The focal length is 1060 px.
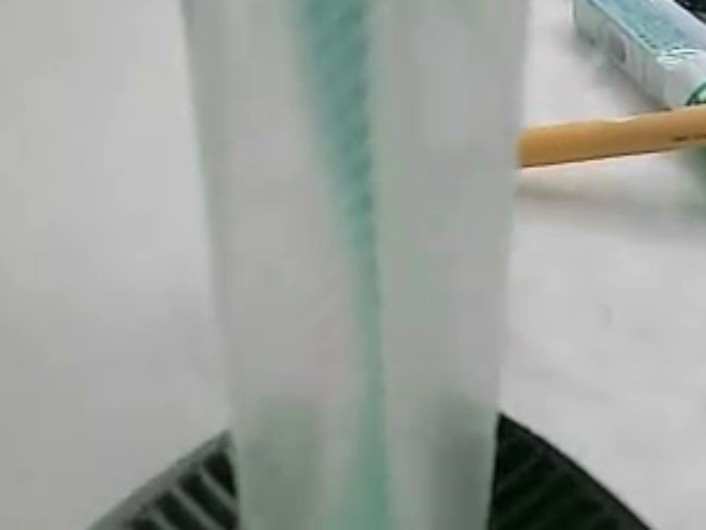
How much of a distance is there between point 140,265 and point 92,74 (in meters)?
0.10

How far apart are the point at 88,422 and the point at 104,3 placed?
0.602 ft

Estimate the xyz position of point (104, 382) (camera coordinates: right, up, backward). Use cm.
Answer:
(-5.8, -2.7, -25.1)

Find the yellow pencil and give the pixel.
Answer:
[603,142]

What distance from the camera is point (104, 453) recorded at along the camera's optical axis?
0.24 metres

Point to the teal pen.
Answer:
(674, 74)

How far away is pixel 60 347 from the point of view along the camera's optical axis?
26.2 centimetres

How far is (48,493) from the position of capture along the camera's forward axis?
0.764 ft

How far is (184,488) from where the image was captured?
5.12 inches

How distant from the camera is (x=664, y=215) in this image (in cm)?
27.7

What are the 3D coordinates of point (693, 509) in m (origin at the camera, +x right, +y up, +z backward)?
(0.070, -0.051, -0.220)

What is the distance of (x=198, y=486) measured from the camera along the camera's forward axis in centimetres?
13.1

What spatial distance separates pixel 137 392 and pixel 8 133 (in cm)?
12.6

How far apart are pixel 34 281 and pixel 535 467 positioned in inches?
7.20

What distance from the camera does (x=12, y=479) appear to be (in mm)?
238

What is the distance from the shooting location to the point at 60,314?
0.27 m
